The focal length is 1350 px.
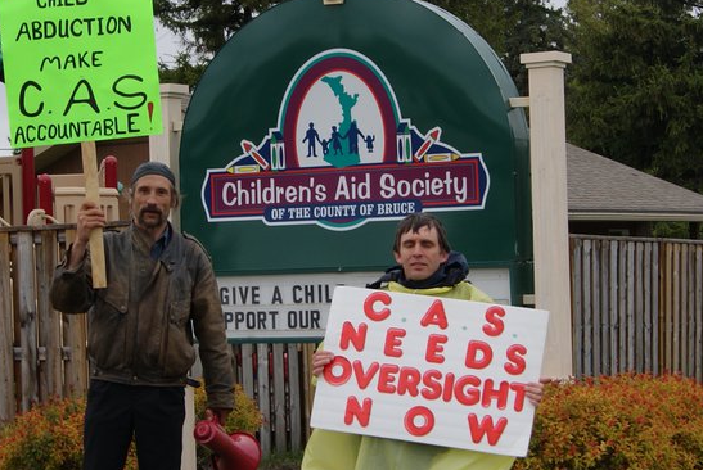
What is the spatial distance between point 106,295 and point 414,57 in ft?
9.09

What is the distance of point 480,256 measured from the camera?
24.5ft

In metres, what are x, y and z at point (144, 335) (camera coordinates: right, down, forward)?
(-0.86, 0.42, 5.60)

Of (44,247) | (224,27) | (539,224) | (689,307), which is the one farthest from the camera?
(224,27)

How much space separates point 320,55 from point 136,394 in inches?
117

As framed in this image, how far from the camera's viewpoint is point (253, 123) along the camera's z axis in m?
8.06

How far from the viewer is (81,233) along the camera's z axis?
217 inches

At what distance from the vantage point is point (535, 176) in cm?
748

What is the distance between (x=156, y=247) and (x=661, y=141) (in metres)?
32.5

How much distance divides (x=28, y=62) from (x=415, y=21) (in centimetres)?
240

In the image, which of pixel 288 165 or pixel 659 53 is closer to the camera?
pixel 288 165

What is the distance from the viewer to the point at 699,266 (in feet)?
49.5

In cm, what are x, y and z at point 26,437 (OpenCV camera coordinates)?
(-195, 122, 810)

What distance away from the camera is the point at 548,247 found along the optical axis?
24.4 ft

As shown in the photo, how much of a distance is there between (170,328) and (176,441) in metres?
0.49

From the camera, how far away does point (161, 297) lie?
569 centimetres

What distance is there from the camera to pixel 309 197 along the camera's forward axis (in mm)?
7880

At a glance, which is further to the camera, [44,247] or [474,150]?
[44,247]

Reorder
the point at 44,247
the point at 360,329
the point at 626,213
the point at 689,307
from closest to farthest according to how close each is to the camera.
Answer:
the point at 360,329 < the point at 44,247 < the point at 689,307 < the point at 626,213

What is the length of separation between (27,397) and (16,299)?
75cm

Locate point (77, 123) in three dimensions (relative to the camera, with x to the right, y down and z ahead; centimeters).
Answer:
(-125, -51, 618)

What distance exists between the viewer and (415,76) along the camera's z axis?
302 inches

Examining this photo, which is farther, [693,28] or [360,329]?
[693,28]
